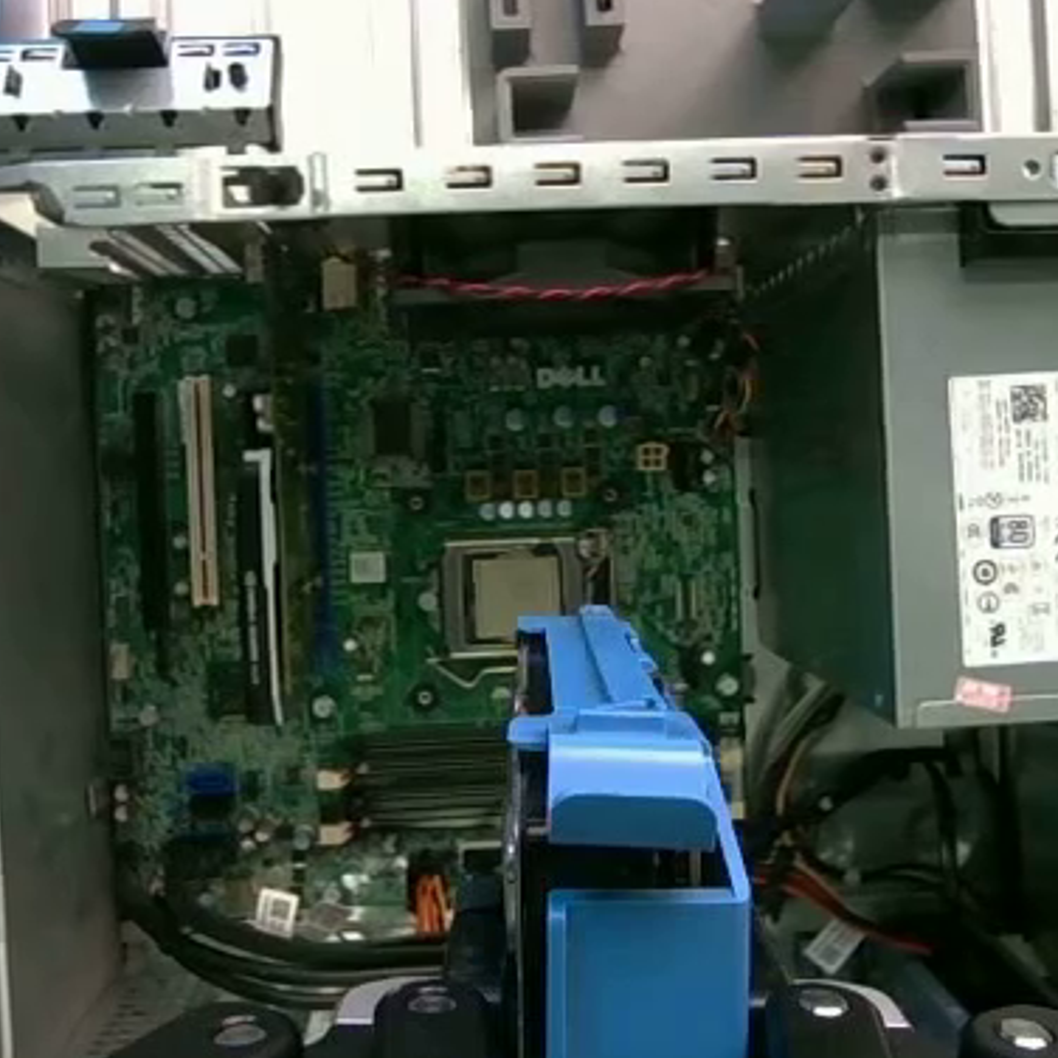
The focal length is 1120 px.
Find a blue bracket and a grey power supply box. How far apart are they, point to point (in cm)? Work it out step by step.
Blue bracket: pixel (626, 924), depth ≈ 11.2 cm
Grey power supply box: pixel (1020, 502), depth ≈ 29.7 cm
Difference across the image ≈ 12.6 cm
Depth difference = 29.7 − 11.2 = 18.5 cm
Total distance = √(difference across the image² + depth difference²) = √(12.6² + 18.5²) = 22.4 cm
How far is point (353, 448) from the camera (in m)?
0.425
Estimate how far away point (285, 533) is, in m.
0.358
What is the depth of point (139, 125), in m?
0.308
